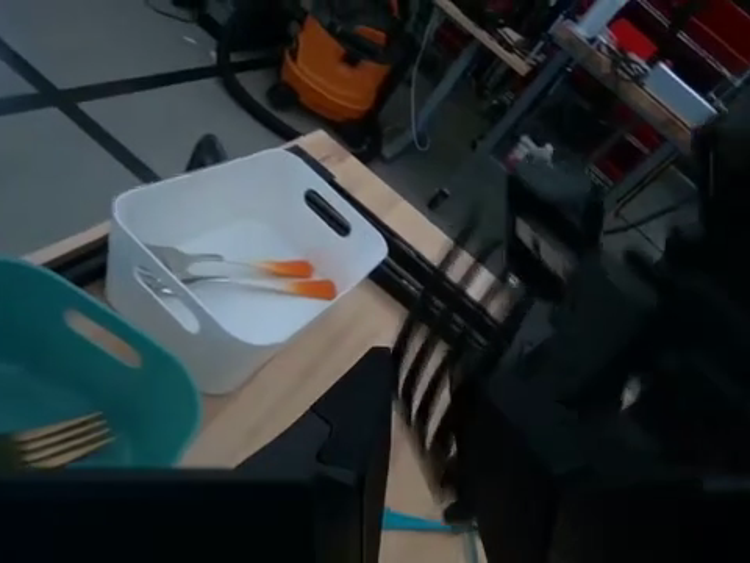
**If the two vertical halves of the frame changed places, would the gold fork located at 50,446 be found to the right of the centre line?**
yes

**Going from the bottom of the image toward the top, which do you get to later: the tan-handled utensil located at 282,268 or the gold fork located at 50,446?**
the tan-handled utensil

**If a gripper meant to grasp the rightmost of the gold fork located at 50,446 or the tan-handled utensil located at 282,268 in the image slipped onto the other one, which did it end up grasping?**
the gold fork

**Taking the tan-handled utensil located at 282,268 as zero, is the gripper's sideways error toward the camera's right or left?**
right

